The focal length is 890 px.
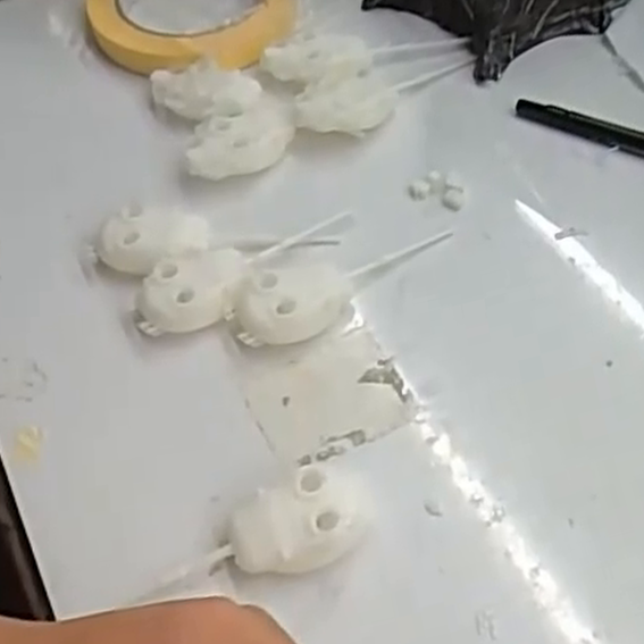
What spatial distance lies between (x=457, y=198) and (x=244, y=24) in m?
0.146

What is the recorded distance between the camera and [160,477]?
31.7 centimetres

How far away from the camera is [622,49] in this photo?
42.9 cm

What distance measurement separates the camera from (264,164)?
0.391 m

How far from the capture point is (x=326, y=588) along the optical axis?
0.287 metres

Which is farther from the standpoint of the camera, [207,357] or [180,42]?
[180,42]

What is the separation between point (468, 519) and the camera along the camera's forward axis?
29.8 centimetres

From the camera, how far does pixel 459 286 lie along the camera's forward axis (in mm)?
355

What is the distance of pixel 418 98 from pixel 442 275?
0.106 metres

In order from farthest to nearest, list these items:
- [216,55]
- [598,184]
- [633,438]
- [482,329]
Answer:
[216,55], [598,184], [482,329], [633,438]

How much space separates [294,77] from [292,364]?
0.514 ft

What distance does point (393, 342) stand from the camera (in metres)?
0.339

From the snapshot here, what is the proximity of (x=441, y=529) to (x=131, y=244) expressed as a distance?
0.540ft

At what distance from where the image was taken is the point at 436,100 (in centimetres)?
41.6

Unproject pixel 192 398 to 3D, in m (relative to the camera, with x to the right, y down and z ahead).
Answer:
(-0.047, 0.028, 0.331)

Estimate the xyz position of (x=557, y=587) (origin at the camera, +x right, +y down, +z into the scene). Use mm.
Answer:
(74, 83, 282)

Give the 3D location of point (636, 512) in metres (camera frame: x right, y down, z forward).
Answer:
(0.105, 0.063, 0.296)

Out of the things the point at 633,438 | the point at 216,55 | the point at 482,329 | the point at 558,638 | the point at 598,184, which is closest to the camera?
the point at 558,638

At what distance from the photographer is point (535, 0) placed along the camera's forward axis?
0.428m

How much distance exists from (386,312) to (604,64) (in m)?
0.188

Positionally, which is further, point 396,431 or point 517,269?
point 517,269

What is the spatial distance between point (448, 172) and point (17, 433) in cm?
20.4

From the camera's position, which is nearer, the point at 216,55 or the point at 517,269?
the point at 517,269
